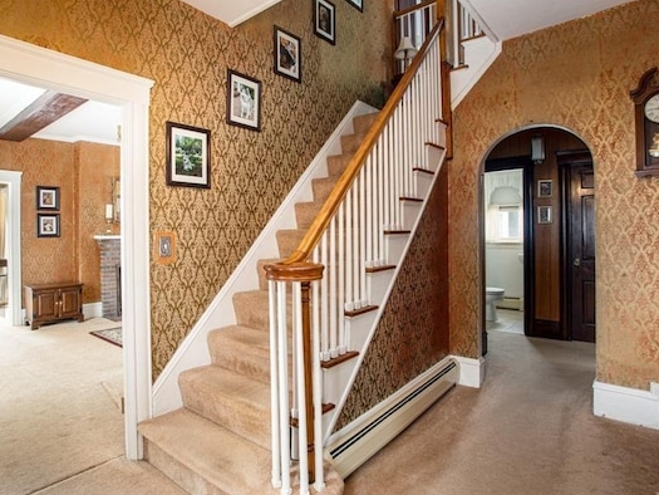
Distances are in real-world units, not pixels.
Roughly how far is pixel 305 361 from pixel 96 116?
4.60m

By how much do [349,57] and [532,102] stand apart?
179 centimetres

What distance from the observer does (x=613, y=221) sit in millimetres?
2956

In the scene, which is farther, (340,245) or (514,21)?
(514,21)

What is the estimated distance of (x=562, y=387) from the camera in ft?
11.5

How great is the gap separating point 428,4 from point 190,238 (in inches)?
149

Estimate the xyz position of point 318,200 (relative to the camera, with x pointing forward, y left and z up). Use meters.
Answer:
(3.42, 0.10, 0.39)

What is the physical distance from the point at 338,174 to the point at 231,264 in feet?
4.27

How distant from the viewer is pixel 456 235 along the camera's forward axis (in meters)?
3.63

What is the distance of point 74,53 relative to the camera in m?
2.01

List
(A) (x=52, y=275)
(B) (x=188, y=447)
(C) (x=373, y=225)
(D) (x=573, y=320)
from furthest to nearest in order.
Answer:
1. (A) (x=52, y=275)
2. (D) (x=573, y=320)
3. (C) (x=373, y=225)
4. (B) (x=188, y=447)

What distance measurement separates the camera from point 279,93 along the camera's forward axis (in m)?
3.22

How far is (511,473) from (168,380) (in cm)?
198

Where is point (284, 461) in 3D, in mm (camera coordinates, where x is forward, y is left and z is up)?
(1679, 187, -876)

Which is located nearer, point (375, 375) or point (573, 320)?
point (375, 375)

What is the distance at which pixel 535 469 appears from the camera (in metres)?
2.28

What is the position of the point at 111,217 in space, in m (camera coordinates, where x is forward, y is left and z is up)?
(6.22, 3.37, 0.46)

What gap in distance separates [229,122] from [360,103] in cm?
185

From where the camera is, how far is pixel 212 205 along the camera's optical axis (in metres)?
2.68

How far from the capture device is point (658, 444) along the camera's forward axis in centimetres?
258

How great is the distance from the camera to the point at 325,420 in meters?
2.09

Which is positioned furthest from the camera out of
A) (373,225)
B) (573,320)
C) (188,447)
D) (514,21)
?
(573,320)
